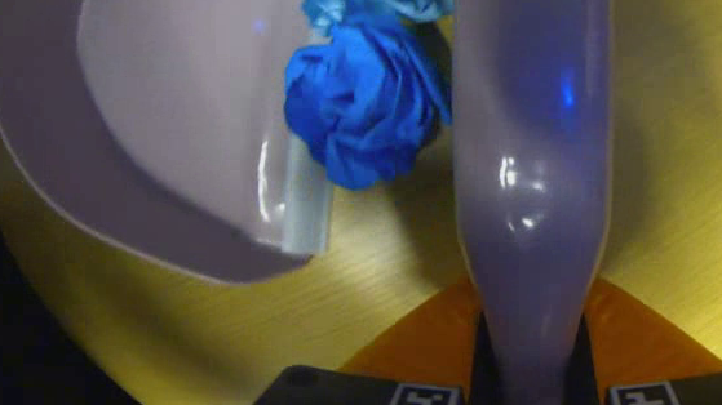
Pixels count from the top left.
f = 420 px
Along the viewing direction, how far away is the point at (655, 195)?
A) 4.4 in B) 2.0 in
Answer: A) 4.4 in
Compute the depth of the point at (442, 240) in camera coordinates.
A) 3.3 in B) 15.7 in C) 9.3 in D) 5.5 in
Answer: D) 5.5 in
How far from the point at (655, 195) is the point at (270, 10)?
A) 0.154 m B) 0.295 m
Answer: A) 0.154 m
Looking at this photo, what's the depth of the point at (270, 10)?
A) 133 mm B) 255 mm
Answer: A) 133 mm
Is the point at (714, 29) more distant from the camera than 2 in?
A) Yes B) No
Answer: A) Yes
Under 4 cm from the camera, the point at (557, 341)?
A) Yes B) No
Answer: B) No
